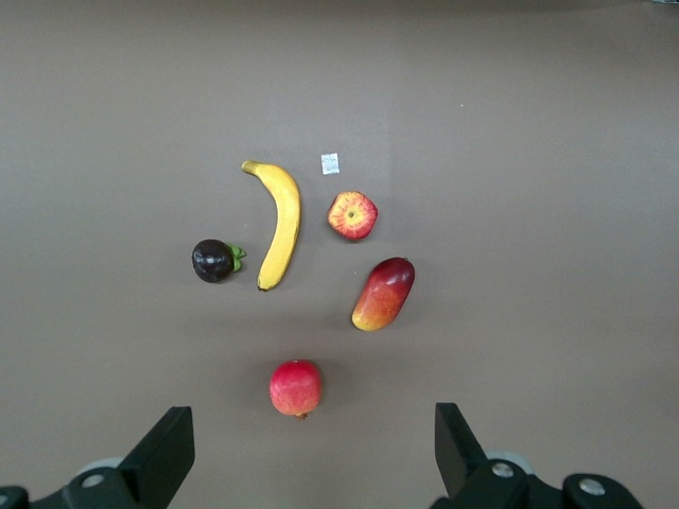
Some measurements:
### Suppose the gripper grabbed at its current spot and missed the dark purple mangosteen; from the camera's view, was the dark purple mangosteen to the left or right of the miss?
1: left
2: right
1: left

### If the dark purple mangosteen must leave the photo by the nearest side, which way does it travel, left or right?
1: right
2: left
2: left

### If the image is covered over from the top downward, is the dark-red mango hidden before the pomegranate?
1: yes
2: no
1: yes

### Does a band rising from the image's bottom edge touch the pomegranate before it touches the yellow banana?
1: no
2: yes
2: yes

